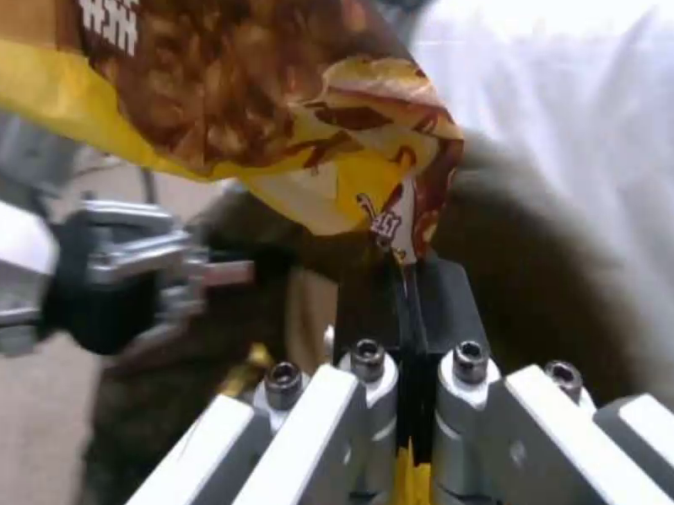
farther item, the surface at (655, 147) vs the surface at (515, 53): surface at (515, 53)
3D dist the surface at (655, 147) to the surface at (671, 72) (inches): 1.6
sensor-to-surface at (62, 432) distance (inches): 34.1
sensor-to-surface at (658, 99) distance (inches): 11.2
